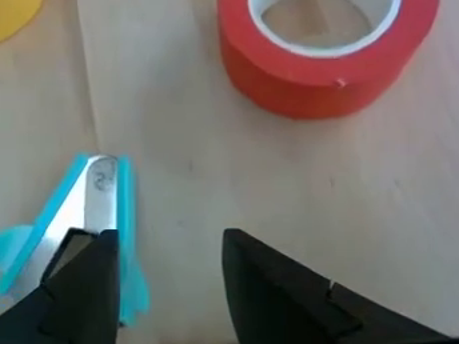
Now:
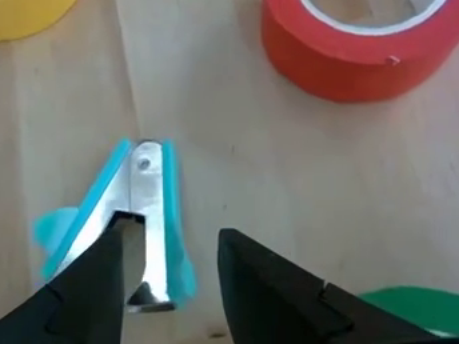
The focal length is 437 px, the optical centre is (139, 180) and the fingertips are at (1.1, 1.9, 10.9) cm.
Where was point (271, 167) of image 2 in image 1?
[226, 183]
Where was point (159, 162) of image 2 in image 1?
[114, 177]
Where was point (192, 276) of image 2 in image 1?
[146, 291]
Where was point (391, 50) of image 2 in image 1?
[339, 72]
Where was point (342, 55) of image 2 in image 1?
[291, 76]
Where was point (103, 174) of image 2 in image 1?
[59, 190]
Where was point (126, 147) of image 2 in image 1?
[82, 162]
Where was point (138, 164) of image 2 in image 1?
[94, 180]
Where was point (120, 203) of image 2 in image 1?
[76, 219]
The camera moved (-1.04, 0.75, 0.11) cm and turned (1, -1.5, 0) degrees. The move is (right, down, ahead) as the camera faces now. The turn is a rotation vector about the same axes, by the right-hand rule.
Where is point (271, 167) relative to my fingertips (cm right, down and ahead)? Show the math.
Match in image 1: (226, 183)
Lens distortion: small
Corrected for the turn = (226, 183) rotated by (-1, 1.5, 0) degrees = (238, 191)
Parallax in x = 238 - 271 = -33 px
Pixels from centre = 238 - 139 = 99 px
Depth = (focal length × move right - pixels from centre × move ahead) / parallax = (437 × (-1.04) - 99 × 0.11) / (-33) = (-454.48 - 10.89) / (-33) = -465.37 / (-33) = 14.1 cm
Right of the camera = (x - centre x) × depth / focal length = (271 - 139) × 14.1 / 437 = 4.3 cm
Down from the camera = (y - centre y) × depth / focal length = (167 - 180) × 14.1 / 437 = -0.4 cm
From the fingertips = (right, down, depth) - fingertips = (4.3, -0.4, 14.1) - (1.1, 1.9, 10.9) = (3.2, -2.3, 3.2) cm
Between the fingers? no
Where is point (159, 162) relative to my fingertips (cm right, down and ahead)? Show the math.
Match in image 1: (114, 177)
Lens distortion: small
Corrected for the turn = (114, 177) rotated by (-1, 1.5, 0) degrees = (125, 185)
Parallax in x = 125 - 159 = -34 px
Pixels from centre = 125 - 139 = -14 px
Depth = (focal length × move right - pixels from centre × move ahead) / parallax = (437 × (-1.04) - (-14) × 0.11) / (-34) = (-454.48 - (-1.54)) / (-34) = -452.94 / (-34) = 13.3 cm
Right of the camera = (x - centre x) × depth / focal length = (159 - 139) × 13.3 / 437 = 0.6 cm
Down from the camera = (y - centre y) × depth / focal length = (162 - 180) × 13.3 / 437 = -0.5 cm
From the fingertips = (right, down, depth) - fingertips = (0.6, -0.5, 13.3) - (1.1, 1.9, 10.9) = (-0.5, -2.4, 2.4) cm
Between the fingers? no
